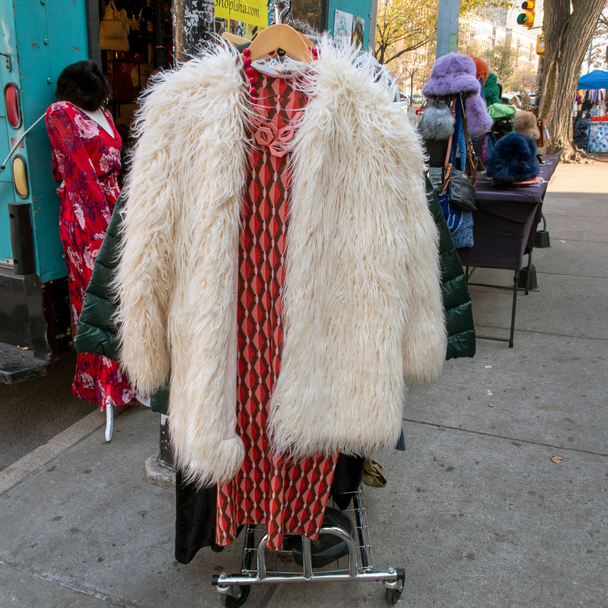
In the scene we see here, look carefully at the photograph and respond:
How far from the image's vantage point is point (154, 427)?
3273 mm

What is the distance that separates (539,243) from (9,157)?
596 cm

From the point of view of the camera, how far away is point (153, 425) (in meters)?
3.30

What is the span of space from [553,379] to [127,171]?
3249 mm

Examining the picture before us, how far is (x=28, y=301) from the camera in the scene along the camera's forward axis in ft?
9.91

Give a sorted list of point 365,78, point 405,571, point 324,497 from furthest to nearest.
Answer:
point 405,571 → point 324,497 → point 365,78

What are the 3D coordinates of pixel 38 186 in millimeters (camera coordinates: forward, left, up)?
(2916, 1404, 621)

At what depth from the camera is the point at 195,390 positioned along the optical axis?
5.03 feet

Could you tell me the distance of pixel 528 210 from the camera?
386cm

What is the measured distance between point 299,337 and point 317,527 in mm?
732

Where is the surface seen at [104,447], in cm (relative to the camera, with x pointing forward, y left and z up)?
(305, 110, -80)

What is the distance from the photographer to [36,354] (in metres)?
3.09

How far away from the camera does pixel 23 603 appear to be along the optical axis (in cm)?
202

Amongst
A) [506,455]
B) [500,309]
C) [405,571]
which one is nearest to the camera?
[405,571]

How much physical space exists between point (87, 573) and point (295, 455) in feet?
3.70

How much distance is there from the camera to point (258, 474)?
1802mm

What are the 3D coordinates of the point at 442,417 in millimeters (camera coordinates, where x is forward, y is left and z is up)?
(3328, -838, -688)

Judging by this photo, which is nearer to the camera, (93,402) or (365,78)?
(365,78)

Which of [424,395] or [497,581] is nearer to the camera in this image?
[497,581]

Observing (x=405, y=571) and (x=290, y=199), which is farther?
(x=405, y=571)

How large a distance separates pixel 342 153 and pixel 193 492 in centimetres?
126

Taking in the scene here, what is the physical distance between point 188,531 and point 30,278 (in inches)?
68.5

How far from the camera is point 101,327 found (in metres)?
1.72
